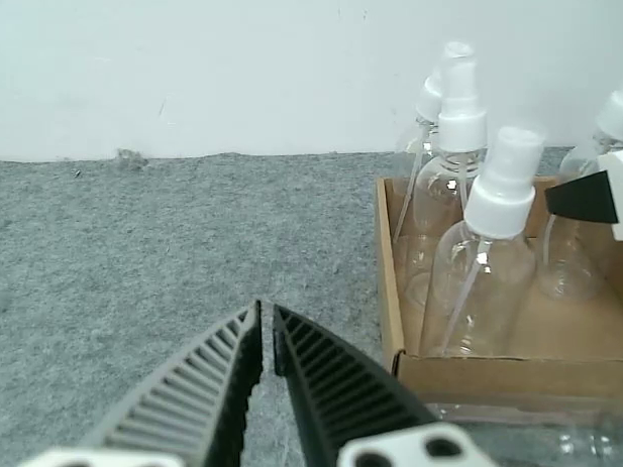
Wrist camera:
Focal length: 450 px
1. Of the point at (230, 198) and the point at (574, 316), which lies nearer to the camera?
point at (574, 316)
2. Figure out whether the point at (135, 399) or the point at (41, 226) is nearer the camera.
point at (135, 399)
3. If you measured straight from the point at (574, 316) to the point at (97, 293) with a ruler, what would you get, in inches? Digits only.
14.2
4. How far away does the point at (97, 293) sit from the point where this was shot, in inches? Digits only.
14.6
